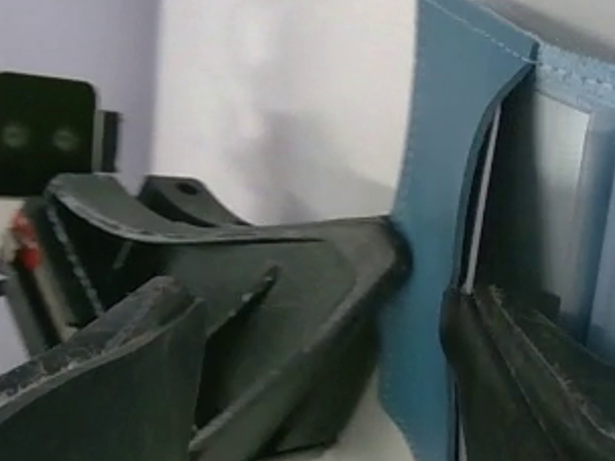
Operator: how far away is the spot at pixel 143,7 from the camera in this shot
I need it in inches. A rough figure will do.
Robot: 25 in
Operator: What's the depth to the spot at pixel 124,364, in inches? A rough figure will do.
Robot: 4 in
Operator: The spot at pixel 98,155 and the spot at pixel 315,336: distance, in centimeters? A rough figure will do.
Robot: 14 cm
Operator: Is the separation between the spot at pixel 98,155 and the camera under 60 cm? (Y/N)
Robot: Y
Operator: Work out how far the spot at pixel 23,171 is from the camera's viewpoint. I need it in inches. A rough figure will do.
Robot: 11 in
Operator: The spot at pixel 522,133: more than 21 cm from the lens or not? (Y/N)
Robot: N
